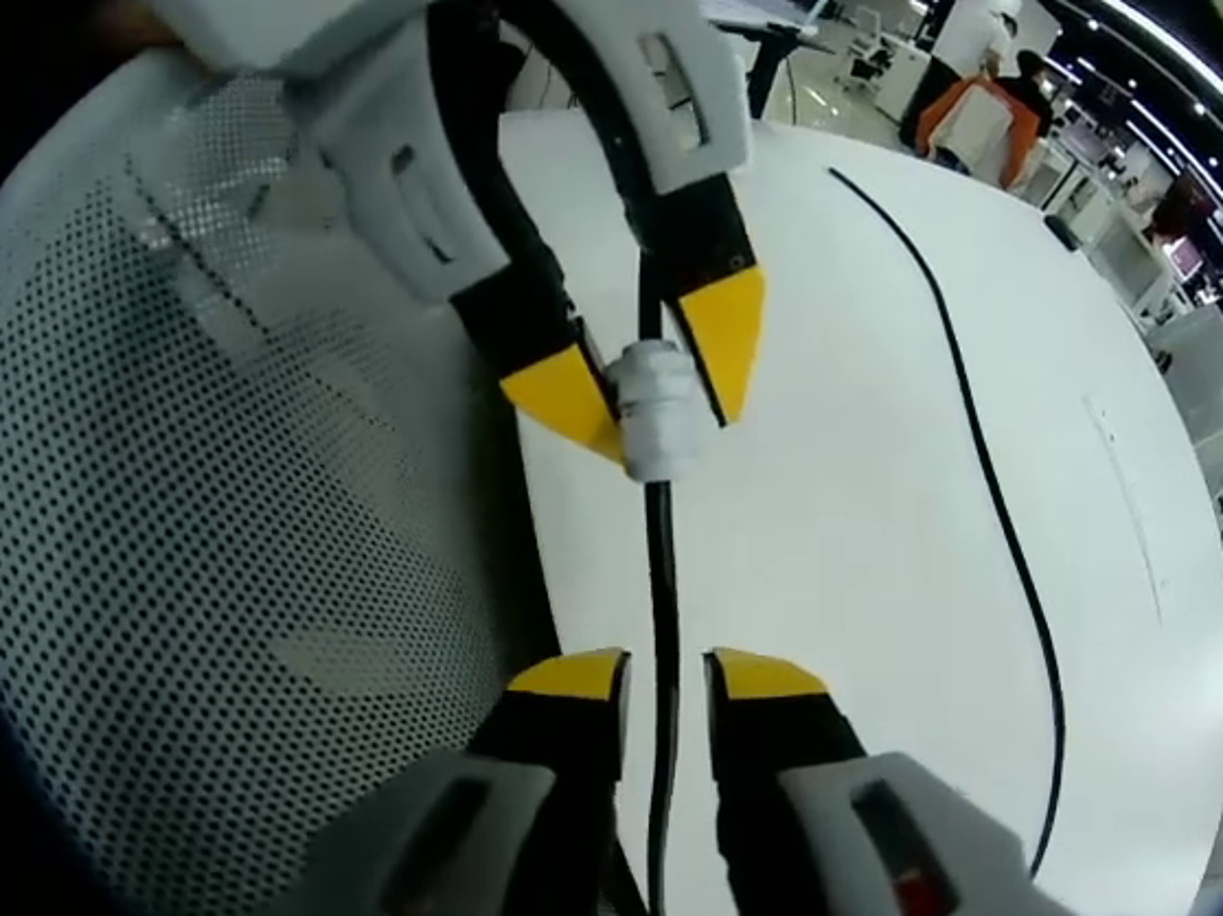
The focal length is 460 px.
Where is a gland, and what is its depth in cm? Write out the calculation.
Location: (652, 413)
Edge pixels: (649, 341), (675, 479)
Span in pixels = sqrt((675 - 649)**2 + (479 - 341)**2) = 140 px
Real span ~ 3.3 cm
Distance from the camera = focal length * real span / span in pixels = 460 * 3.3 / 140 = 10.8 cm
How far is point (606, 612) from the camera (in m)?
0.20
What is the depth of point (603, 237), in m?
0.30
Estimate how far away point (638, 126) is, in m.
0.07
